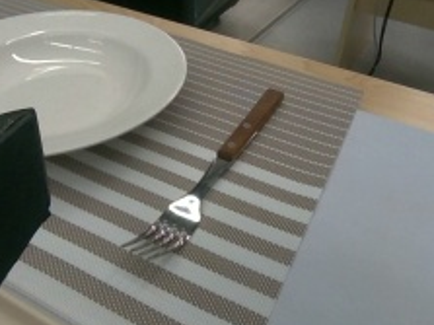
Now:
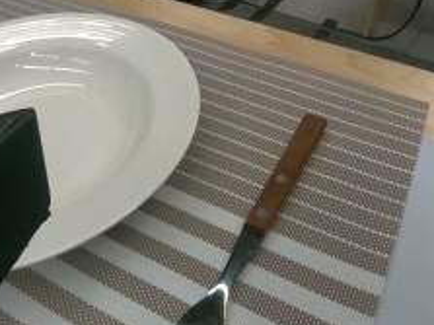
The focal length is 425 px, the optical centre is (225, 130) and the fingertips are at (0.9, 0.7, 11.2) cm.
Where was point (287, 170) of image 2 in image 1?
[251, 121]
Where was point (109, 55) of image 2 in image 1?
[116, 39]
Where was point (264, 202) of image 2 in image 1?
[233, 138]
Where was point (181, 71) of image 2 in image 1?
[173, 50]
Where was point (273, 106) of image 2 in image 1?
[243, 85]
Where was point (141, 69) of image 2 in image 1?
[140, 49]
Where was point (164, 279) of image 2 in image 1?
[152, 185]
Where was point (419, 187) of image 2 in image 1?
[351, 139]
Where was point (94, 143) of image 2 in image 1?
[100, 99]
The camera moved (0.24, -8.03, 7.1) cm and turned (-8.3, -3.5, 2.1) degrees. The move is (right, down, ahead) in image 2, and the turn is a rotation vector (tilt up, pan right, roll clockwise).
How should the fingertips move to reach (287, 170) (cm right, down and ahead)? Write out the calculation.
Same point in image 1: (251, 121)
Lens distortion: small
With the camera's turn undone = (251, 121) rotated by (8.3, 3.5, -2.1) degrees = (276, 57)
Shift in y = 57 − 170 = -113 px
Pixels from centre = 57 − 130 = -73 px
Depth = (focal length × move down − pixels from centre × move ahead) ÷ shift = (425 × (-8.03) − (-73) × 7.1) ÷ (-113) = (-3412.75 − (-518.3)) ÷ (-113) = -2894.45 ÷ (-113) = 25.6 cm
Right of the camera = (x − centre x) × depth ÷ focal length = (287 − 225) × 25.6 ÷ 425 = 3.7 cm
Down from the camera = (y − centre y) × depth ÷ focal length = (170 − 130) × 25.6 ÷ 425 = 2.4 cm
From the fingertips = (right, down, depth) − fingertips = (3.7, 2.4, 25.6) − (0.9, 0.7, 11.2) = (2.8, 1.7, 14.4) cm
Between the fingers? no
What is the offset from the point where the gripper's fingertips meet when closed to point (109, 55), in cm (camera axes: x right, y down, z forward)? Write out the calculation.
Same point in image 1: (116, 39)
Lens distortion: small
With the camera's turn undone = (116, 39) rotated by (8.3, 3.5, -2.1) degrees = (135, -22)
Shift in y = -22 − 55 = -77 px
Pixels from centre = -22 − 130 = -152 px
Depth = (focal length × move down − pixels from centre × move ahead) ÷ shift = (425 × (-8.03) − (-152) × 7.1) ÷ (-77) = (-3412.75 − (-1079.2)) ÷ (-77) = -2333.55 ÷ (-77) = 30.3 cm
Right of the camera = (x − centre x) × depth ÷ focal length = (109 − 225) × 30.3 ÷ 425 = -8.3 cm
Down from the camera = (y − centre y) × depth ÷ focal length = (55 − 130) × 30.3 ÷ 425 = -5.3 cm
From the fingertips = (right, down, depth) − fingertips = (-8.3, -5.3, 30.3) − (0.9, 0.7, 11.2) = (-9.2, -6.0, 19.1) cm
Between the fingers? no
